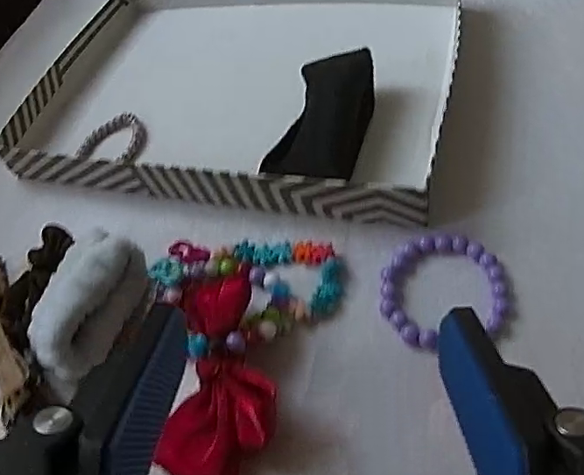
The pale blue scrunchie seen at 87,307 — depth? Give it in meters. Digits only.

0.264

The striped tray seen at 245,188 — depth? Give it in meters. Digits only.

0.301

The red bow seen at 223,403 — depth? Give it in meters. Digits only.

0.232

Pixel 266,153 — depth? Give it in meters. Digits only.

0.347

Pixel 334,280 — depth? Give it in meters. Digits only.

0.279

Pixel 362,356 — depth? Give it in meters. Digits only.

0.258

